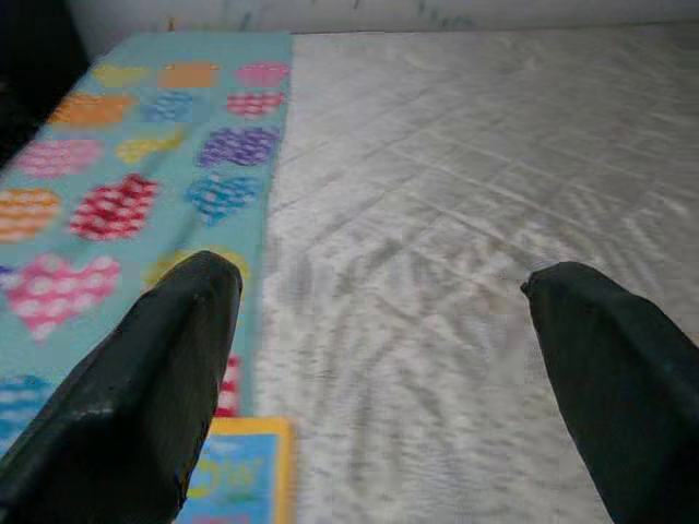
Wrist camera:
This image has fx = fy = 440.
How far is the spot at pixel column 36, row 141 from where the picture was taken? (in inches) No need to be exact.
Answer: 32 in
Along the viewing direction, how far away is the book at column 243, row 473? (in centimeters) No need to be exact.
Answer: 38 cm
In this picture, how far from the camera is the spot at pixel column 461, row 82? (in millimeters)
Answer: 1017 mm
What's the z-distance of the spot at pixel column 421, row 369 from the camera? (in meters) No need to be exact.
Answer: 0.47 m
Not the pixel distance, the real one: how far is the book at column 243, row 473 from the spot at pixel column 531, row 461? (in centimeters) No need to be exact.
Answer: 25 cm
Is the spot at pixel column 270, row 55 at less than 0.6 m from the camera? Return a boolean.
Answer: false
